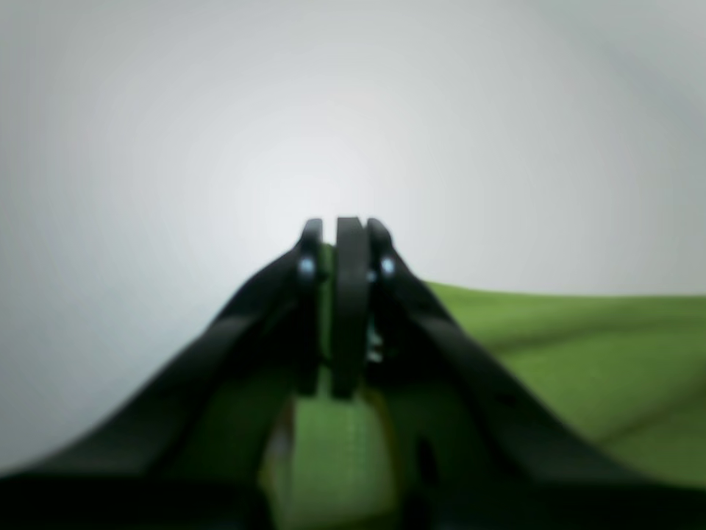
- how far away is the point at [298, 151] from the camera in this shot
In inches, please. Round it.
- 6 in.
- Does the point at [672, 80] or the point at [468, 201] sit farther from the camera?
- The point at [672, 80].
- Less than 7 in from the camera: is that where the point at [251, 249] is? Answer yes or no.
- Yes.
- I'd like the distance from the camera to the point at [115, 385]. In inches, please. Round it.
- 5 in.
- From where this photo was taken, how far away is the point at [74, 86]? In inches, please. Round it.
- 6 in.
- depth of the point at [12, 146]
In inches, please. Round it.
- 6 in.
